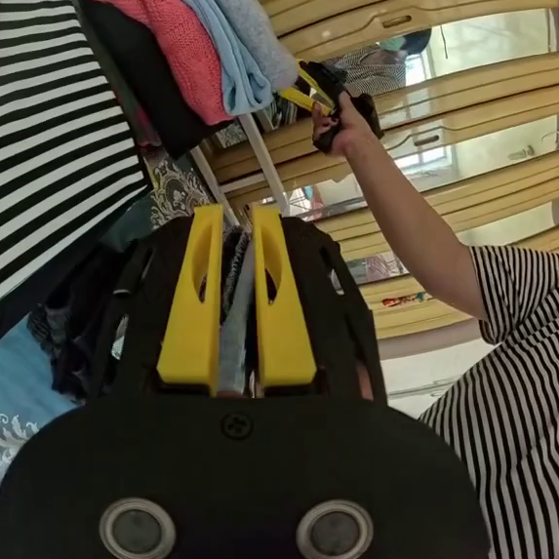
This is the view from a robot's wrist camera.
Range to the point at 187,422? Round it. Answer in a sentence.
The estimated depth of the point at 187,422 from the camera is 2 inches.
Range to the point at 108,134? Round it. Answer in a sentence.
The estimated depth of the point at 108,134 from the camera is 10 inches.
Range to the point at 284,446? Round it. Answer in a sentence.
The estimated depth of the point at 284,446 from the camera is 2 inches.
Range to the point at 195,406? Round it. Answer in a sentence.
The estimated depth of the point at 195,406 from the camera is 2 inches.
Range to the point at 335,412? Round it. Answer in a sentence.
The estimated depth of the point at 335,412 from the camera is 2 inches.
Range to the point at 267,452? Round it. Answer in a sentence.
The estimated depth of the point at 267,452 from the camera is 2 inches.
